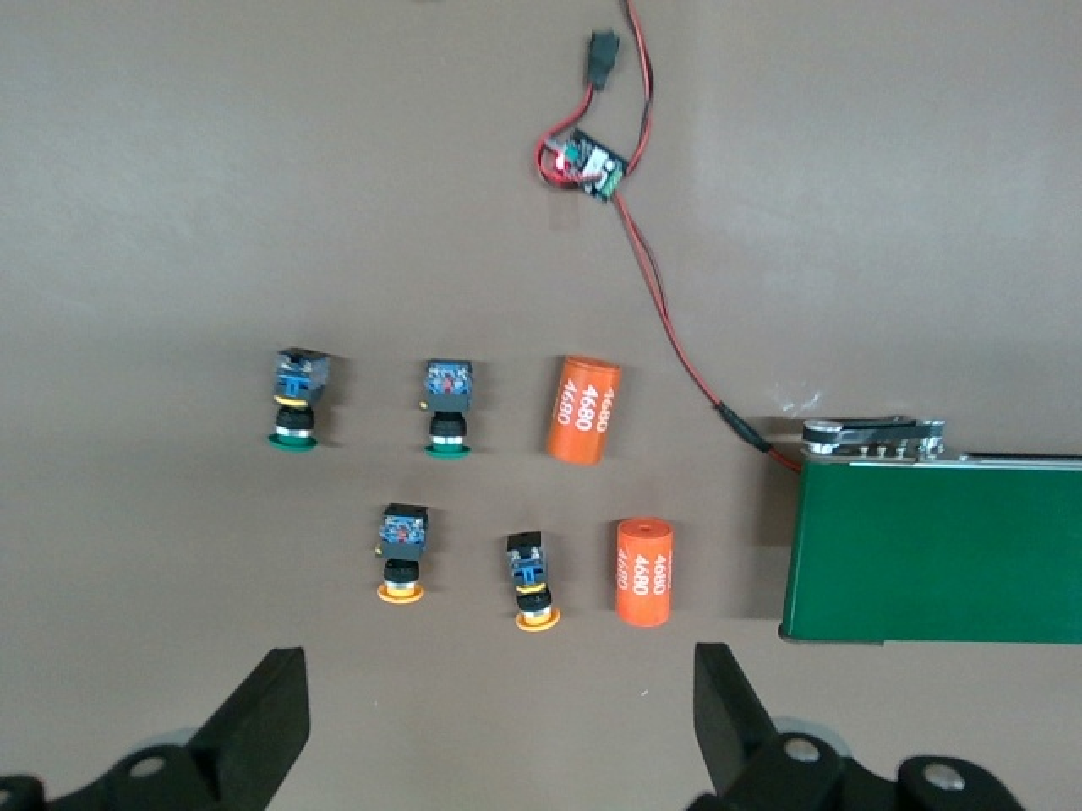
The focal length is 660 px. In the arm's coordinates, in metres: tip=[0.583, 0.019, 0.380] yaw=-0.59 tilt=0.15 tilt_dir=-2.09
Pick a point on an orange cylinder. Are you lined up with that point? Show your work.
Orange cylinder: at (587, 389)
Where the gripper would land: (528, 377)
Offset right in the image ≈ 0.045 m
Offset up in the image ≈ -0.002 m
Image right, in the arm's axes = (cos(yaw), sin(yaw)) = (cos(-0.59), sin(-0.59)) = (0.831, -0.556)
Image up, in the arm's axes = (-sin(yaw), cos(yaw)) = (0.556, 0.831)
Move = offset right × image right + offset up × image up = 0.045 × (0.831, -0.556) + (-0.002) × (0.556, 0.831) = (0.036, -0.027) m
New position = tip + move = (0.583, 0.019) + (0.036, -0.027) = (0.619, -0.008) m
Length of the move = √(0.036² + (-0.027)²) = 0.045 m
Lined up (within 0.02 m)? 0.045 ≥ 0.02, so no
